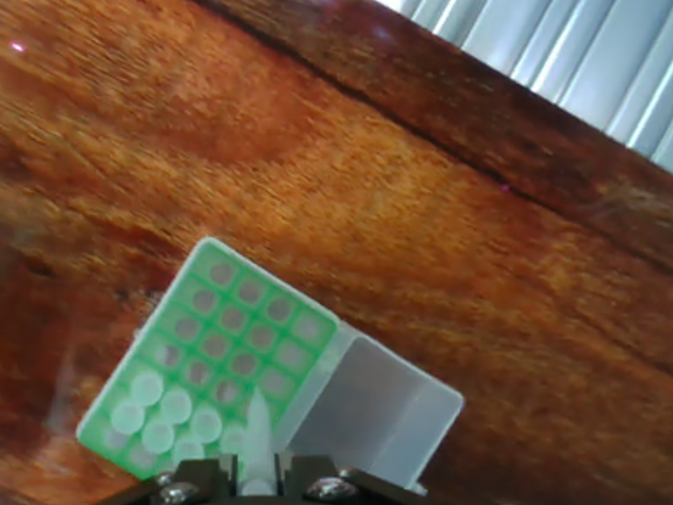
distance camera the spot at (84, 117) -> 51 centimeters
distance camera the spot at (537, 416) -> 57 centimeters
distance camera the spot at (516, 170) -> 57 centimeters
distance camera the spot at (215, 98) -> 53 centimeters
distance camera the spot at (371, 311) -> 55 centimeters
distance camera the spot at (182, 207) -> 53 centimeters
